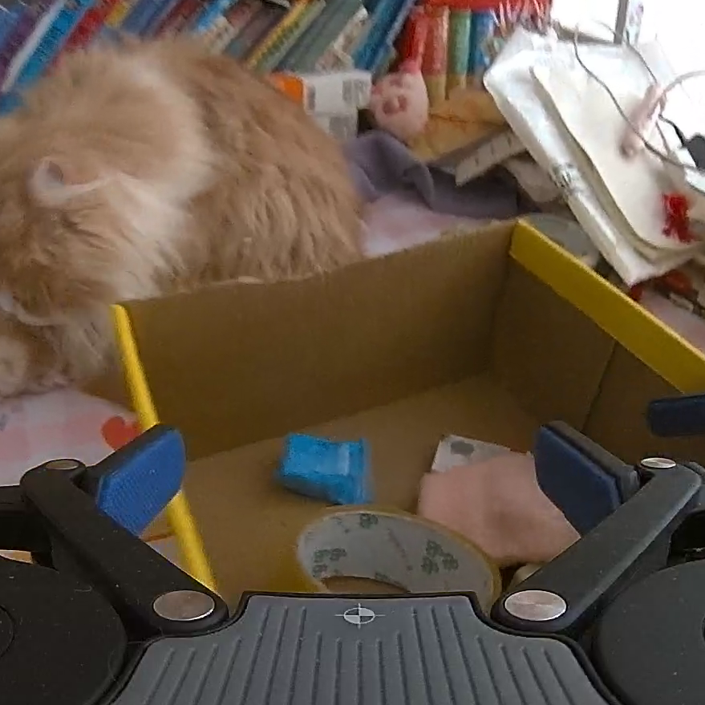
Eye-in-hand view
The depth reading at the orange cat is 35 centimeters.
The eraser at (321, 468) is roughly 3 centimeters across.
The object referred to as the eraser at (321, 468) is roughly 5 centimeters long.
